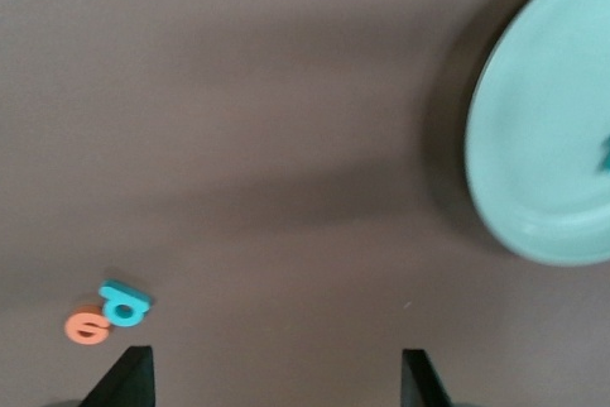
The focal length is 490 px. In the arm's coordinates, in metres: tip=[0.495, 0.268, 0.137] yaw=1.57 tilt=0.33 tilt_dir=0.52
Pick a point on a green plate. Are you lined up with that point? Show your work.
Green plate: pixel (590, 154)
Going straight down, the gripper lands at: (253, 195)
Gap right in the picture ~ 0.219 m
Gap up in the picture ~ 0.014 m
Picture right, in the arm's axes = (cos(yaw), sin(yaw)) = (cos(1.57), sin(1.57)) = (0.001, 1.000)
Picture up, in the arm's axes = (-sin(yaw), cos(yaw)) = (-1.000, 0.001)
Move = gap right * picture right + gap up * picture up = 0.219 * (0.001, 1.000) + 0.014 * (-1.000, 0.001) = (-0.014, 0.219) m
Target = tip + move = (0.495, 0.268) + (-0.014, 0.219) = (0.481, 0.487) m
Length of the move = sqrt((-0.014)**2 + 0.219**2) = 0.219 m
Lined up (within 0.02 m)? 0.219 >= 0.02, so no
